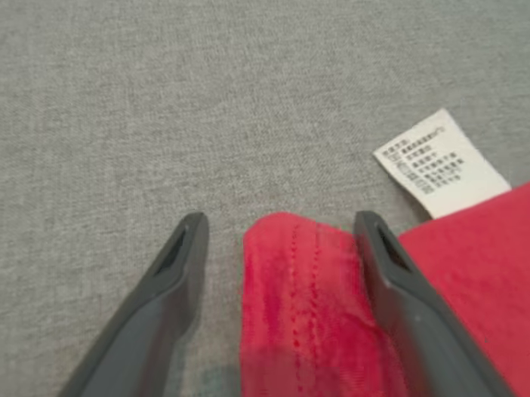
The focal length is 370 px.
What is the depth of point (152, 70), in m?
0.129
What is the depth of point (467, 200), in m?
0.107
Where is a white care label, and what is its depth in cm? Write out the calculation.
Location: (442, 163)
Edges: (407, 131), (471, 205)
Size in the image = sqrt((471 - 407)^2 + (205 - 131)^2) = 98 px
Actual size ≈ 3.0 cm
Distance = focal length * actual size / size in the image = 370 * 3.0 / 98 = 11.3 cm
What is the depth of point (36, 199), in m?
0.101
